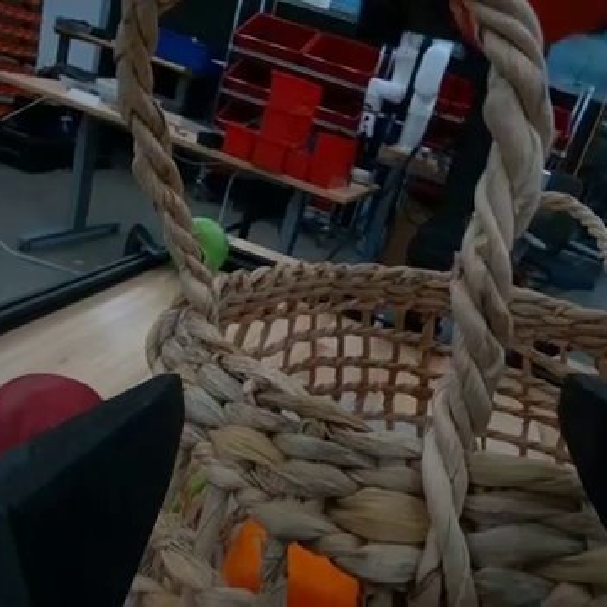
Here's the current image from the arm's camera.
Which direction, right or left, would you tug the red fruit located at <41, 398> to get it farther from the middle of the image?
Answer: left
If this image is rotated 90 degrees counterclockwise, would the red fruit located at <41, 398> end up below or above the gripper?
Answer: below
